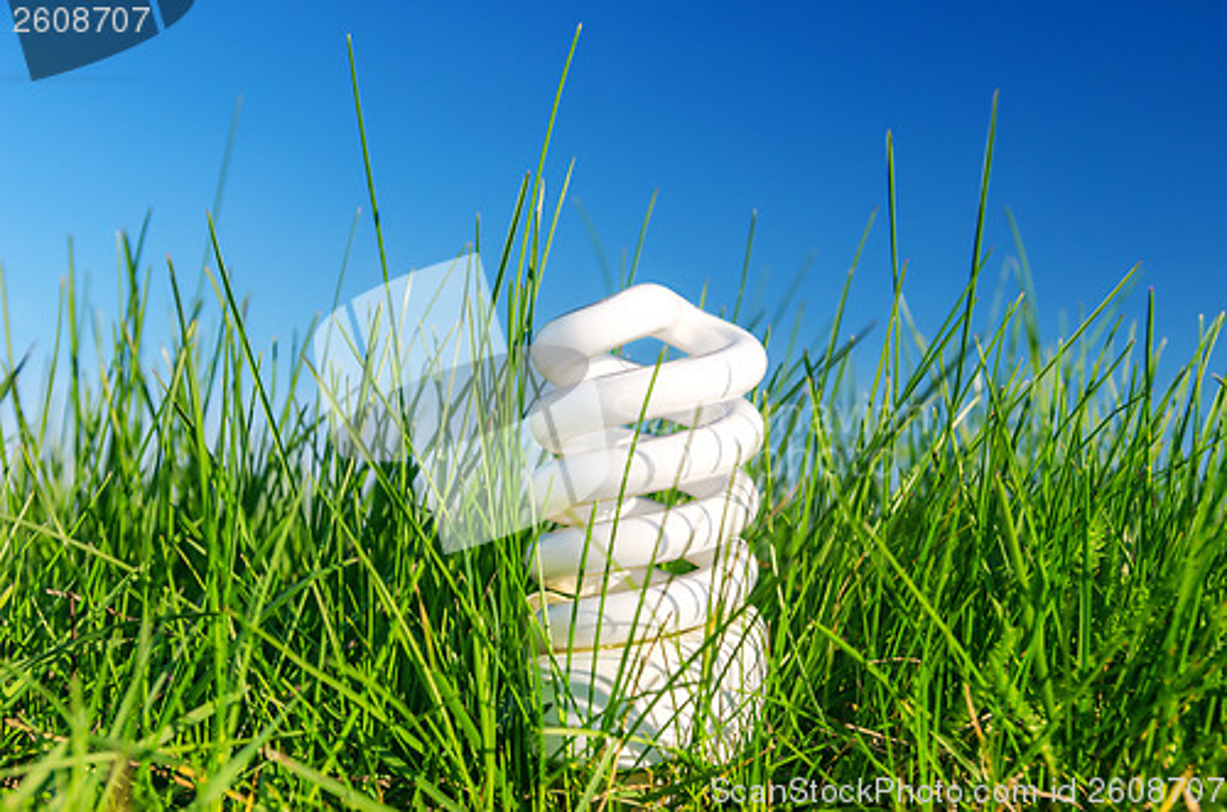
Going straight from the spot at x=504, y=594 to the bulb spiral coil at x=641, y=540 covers 3.0 cm.
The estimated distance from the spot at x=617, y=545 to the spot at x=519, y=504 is 2.1 cm.
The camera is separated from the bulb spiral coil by 26.1 cm.
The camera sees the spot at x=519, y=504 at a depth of 26.3 cm.
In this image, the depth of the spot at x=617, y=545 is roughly 26.2 cm.
